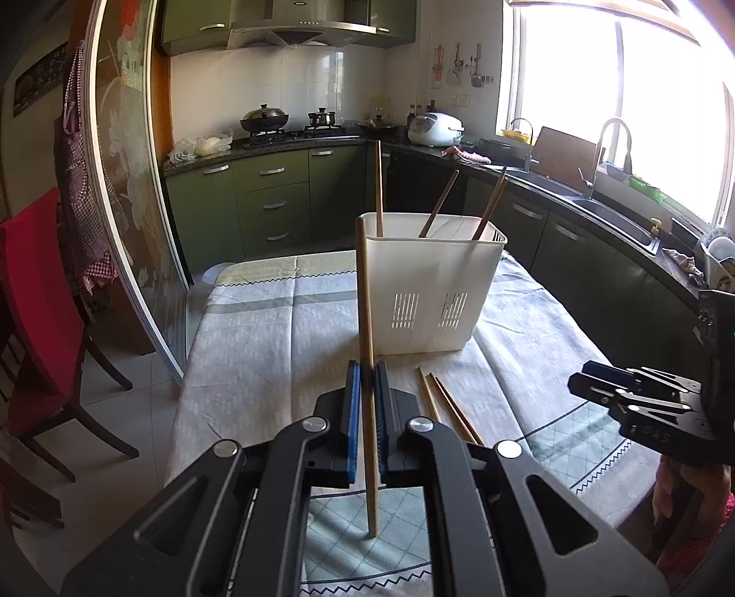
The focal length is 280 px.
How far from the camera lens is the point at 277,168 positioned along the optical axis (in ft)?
4.945

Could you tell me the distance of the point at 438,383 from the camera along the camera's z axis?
1.012ft

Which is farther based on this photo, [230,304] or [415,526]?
[230,304]

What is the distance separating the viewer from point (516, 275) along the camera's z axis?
50.4 cm

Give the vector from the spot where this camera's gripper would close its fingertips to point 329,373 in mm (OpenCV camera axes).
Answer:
(-42, 50, 190)

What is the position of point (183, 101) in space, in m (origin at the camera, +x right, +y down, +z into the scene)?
(-1.281, -1.412, 1.305)

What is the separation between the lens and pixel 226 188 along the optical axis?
1421mm

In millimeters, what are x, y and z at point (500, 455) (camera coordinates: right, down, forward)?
(37, 43, 63)

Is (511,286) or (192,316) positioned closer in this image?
(511,286)

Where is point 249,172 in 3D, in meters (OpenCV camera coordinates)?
(-0.677, -0.754, 1.438)

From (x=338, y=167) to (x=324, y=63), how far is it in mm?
1009

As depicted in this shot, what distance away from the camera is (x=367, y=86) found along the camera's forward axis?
6.181ft

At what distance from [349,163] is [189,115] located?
1.265 meters

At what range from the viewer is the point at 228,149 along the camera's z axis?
1.470 metres

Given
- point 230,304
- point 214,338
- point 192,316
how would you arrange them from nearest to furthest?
point 214,338, point 230,304, point 192,316

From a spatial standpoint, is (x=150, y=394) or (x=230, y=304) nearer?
(x=230, y=304)

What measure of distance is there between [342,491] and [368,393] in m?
0.160

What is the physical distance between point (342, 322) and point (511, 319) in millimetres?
260

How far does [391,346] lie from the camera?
13.12 inches

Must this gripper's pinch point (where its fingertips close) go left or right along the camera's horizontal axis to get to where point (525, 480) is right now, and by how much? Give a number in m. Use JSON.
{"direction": "right", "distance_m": 0.041}

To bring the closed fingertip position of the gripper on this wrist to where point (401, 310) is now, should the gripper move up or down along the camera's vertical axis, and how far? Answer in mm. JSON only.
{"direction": "up", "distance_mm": 25}

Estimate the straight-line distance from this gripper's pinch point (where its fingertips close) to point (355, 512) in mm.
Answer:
163

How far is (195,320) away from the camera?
4.532ft

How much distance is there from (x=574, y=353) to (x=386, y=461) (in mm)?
418

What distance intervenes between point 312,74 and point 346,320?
2.206m

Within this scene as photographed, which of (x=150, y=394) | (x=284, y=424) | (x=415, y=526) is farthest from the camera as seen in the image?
(x=150, y=394)

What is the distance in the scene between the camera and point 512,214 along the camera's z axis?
3.054 ft
